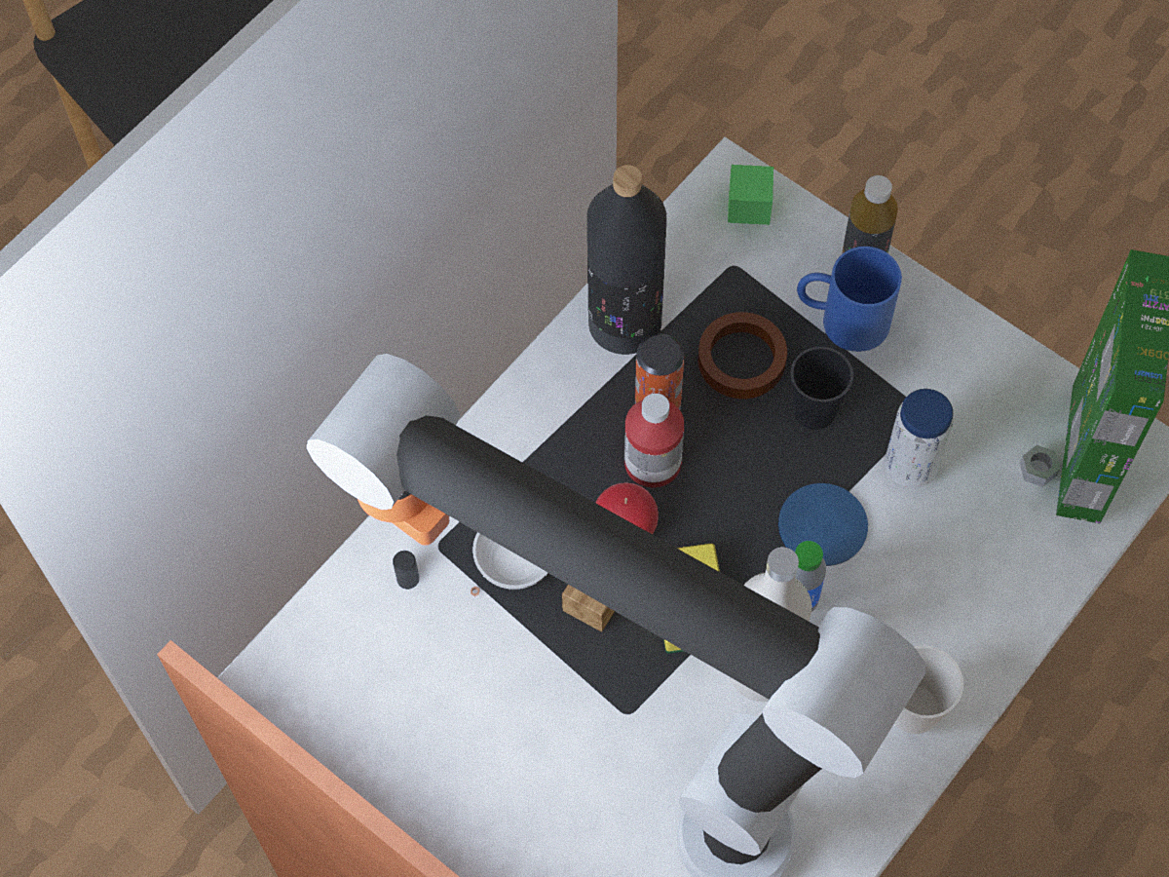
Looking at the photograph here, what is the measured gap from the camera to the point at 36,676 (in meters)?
3.15

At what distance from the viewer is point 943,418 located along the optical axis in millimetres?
2273

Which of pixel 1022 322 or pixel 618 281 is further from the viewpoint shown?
pixel 1022 322

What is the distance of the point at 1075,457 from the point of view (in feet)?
7.53

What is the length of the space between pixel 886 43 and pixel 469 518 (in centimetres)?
212.7

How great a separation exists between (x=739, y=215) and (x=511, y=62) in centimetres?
33.9

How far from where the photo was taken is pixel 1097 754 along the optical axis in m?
3.08

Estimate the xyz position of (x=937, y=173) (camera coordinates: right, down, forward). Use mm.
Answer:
(600, -449, 3539)

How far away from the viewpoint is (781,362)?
2.44 meters

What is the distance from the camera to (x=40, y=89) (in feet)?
11.92

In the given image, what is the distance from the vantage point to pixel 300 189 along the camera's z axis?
2.19 meters

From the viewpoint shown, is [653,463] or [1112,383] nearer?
[1112,383]

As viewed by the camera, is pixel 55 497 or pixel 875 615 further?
pixel 875 615

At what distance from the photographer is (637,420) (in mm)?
2301

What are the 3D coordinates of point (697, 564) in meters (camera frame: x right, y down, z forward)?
(0.093, 0.104, 1.720)

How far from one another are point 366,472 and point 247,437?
68.5 cm

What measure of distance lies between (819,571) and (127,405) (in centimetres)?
75.2
